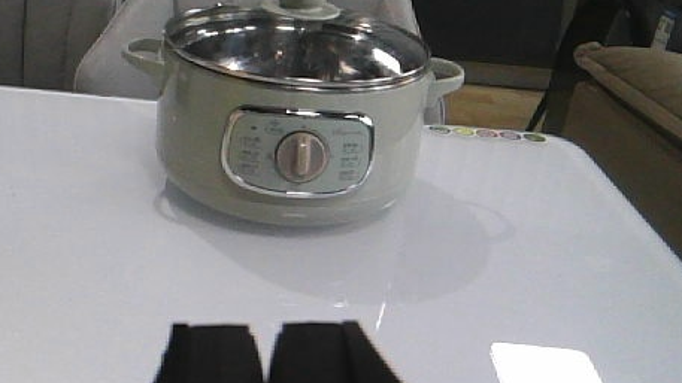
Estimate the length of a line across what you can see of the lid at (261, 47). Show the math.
True span ≈ 22.9 cm
Opposite edges: (169, 46), (428, 51)
Span in pixels = √((428 - 169)² + (51 - 46)²) = 259 px
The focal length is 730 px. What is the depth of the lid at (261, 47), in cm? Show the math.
Distance from the camera = focal length · true span / span in pixels = 730 · 22.9 / 259 = 64.5 cm
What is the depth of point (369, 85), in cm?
57.0
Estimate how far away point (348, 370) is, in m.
0.103
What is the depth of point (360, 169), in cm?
58.9
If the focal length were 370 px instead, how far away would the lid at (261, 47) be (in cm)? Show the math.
Distance from the camera = focal length · true span / span in pixels = 370 · 22.9 / 259 = 32.7 cm
